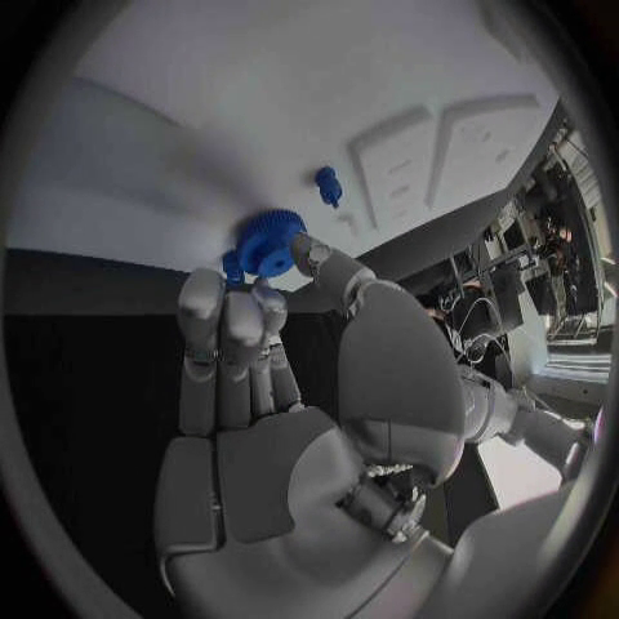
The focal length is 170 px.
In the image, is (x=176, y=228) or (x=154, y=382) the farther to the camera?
(x=154, y=382)

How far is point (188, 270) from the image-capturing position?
143mm

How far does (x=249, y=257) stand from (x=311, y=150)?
7.7 centimetres

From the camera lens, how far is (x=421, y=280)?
108.2 centimetres

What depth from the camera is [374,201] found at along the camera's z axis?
12.6 centimetres

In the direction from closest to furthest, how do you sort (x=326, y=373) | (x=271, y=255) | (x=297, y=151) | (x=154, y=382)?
(x=297, y=151) < (x=271, y=255) < (x=154, y=382) < (x=326, y=373)

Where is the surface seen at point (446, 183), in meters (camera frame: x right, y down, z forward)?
(0.138, -0.098, 0.118)

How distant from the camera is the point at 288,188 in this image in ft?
0.336

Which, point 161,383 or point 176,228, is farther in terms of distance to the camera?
point 161,383

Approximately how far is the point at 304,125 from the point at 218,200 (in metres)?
0.061

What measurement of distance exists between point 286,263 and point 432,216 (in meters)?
0.193

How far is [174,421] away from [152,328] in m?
0.221

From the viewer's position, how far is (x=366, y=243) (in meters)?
0.212

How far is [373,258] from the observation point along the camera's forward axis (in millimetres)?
285

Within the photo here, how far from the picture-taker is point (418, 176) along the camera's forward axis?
0.105 metres

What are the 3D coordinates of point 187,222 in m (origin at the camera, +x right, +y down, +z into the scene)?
(-0.077, -0.046, 0.095)

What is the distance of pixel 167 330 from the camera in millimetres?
426
